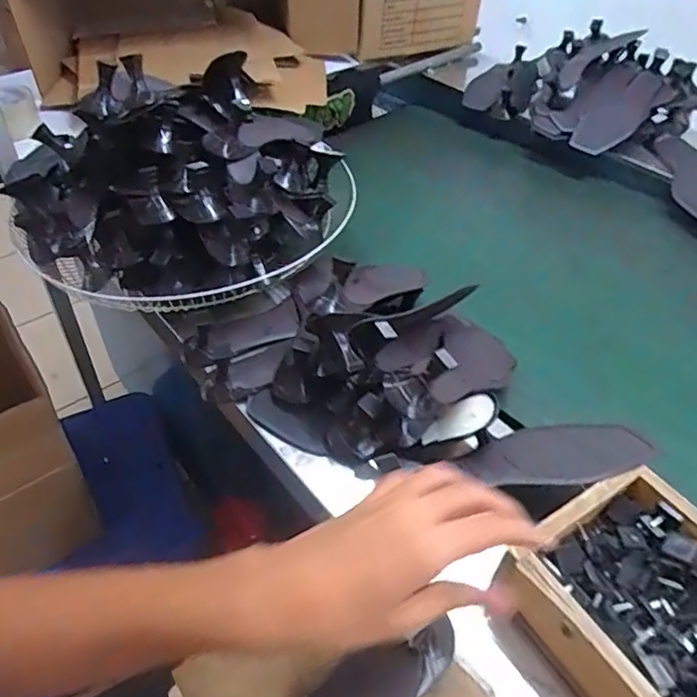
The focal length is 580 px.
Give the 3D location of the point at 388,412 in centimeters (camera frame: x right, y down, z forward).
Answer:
(3.5, 5.7, 54.9)

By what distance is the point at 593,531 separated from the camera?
0.485m

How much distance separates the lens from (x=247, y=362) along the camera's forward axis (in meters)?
0.619

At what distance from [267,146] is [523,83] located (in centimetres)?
66.9

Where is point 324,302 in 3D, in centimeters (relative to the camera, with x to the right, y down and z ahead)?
(-2.4, -4.6, 56.1)

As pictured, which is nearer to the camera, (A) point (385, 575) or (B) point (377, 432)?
(A) point (385, 575)

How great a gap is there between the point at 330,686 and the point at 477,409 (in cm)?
25.2

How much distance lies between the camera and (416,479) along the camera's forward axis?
1.184 feet

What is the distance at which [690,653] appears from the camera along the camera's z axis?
1.426 feet

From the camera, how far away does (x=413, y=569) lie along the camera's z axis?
0.317 metres

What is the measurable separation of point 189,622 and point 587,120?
964mm

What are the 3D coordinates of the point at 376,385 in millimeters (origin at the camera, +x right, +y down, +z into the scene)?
(24, 32, 546)

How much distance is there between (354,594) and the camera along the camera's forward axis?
309mm

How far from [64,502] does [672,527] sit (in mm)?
792

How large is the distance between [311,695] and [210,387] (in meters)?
0.294

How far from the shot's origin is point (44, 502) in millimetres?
849

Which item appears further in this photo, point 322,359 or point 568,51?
point 568,51

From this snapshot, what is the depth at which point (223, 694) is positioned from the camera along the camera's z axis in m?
0.395

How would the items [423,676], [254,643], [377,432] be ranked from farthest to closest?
[377,432]
[423,676]
[254,643]

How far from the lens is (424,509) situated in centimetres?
33.8

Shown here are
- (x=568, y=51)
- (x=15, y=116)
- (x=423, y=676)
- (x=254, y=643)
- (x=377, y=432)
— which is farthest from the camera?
(x=568, y=51)

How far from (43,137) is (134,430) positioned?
25.23 inches

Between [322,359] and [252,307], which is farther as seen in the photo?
[252,307]
